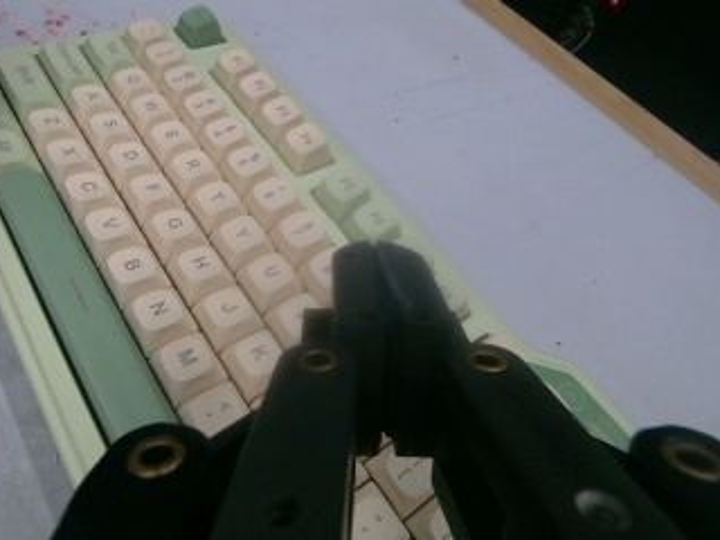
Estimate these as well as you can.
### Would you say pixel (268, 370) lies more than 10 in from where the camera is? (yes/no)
No.

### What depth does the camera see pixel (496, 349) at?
3.1 in.

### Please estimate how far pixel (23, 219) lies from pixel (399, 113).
8.4 in.

